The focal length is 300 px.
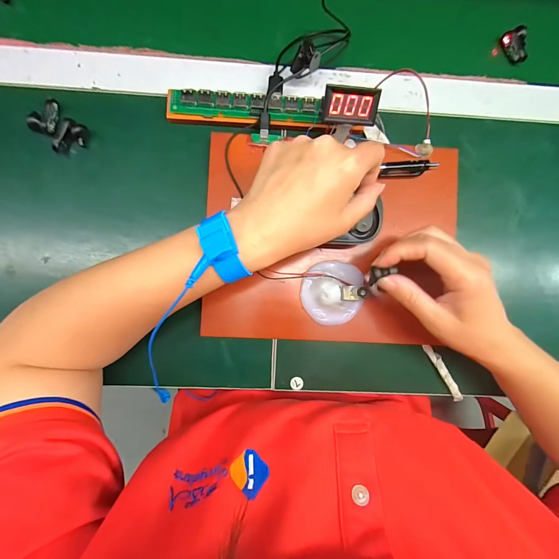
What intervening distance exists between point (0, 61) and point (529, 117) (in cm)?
54.5

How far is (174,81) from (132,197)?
0.127 m

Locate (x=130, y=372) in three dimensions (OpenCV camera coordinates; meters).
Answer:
(-0.140, 0.087, 0.286)

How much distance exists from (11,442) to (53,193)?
0.234 m

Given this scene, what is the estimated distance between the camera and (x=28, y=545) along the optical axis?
0.485 ft

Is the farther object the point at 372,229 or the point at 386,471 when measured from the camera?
the point at 372,229

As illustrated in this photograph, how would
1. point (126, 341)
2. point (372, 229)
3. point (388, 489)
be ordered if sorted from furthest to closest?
point (372, 229) → point (126, 341) → point (388, 489)

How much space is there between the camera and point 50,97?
0.295 metres

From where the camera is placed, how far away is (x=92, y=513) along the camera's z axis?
174 millimetres

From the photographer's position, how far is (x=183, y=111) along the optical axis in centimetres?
30.1

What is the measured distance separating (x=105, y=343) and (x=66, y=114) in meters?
0.237

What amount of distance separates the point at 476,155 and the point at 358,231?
0.172m

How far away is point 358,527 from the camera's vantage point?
19.5 centimetres

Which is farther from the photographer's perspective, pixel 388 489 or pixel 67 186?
pixel 67 186

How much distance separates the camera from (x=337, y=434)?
0.238 metres

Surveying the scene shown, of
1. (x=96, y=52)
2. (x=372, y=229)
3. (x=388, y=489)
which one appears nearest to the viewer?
(x=388, y=489)

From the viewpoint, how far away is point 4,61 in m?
0.304

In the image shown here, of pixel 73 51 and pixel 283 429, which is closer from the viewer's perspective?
pixel 283 429

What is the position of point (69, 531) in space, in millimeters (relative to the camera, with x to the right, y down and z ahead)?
(-111, 133, 160)

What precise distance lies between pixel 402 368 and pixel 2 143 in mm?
470

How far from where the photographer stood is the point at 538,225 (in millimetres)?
324

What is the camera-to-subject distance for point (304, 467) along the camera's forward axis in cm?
21.5

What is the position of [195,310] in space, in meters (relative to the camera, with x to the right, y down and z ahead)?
(-0.082, 0.030, 0.298)
